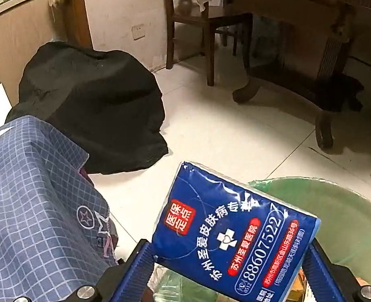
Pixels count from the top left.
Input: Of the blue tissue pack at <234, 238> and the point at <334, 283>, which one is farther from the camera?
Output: The blue tissue pack at <234, 238>.
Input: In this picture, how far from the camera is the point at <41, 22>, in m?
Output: 1.200 m.
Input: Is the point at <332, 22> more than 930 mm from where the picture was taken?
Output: No.
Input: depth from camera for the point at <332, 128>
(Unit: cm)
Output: 107.9 cm.
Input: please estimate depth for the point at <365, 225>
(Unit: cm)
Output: 22.4 cm.
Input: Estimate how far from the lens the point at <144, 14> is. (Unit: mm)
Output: 1394 mm.
